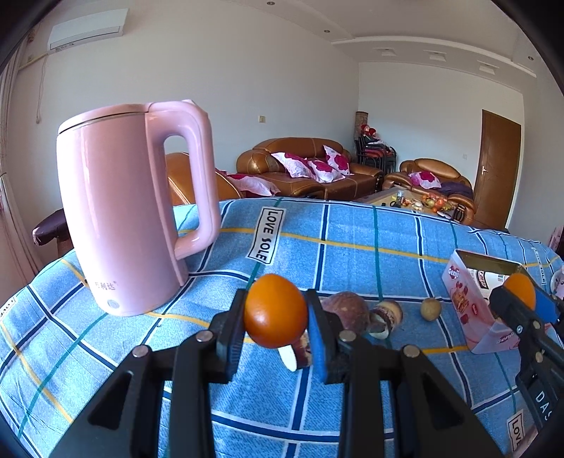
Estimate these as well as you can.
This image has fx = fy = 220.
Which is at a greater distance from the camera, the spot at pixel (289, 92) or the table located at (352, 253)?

the spot at pixel (289, 92)

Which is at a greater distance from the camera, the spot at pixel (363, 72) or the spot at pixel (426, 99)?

the spot at pixel (363, 72)

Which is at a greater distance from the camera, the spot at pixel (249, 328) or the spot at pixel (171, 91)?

the spot at pixel (171, 91)

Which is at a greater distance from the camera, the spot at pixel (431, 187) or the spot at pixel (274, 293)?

the spot at pixel (431, 187)

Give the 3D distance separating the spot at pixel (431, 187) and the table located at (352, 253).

approx. 3.29 m

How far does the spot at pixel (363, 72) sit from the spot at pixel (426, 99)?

approx. 1.47 m

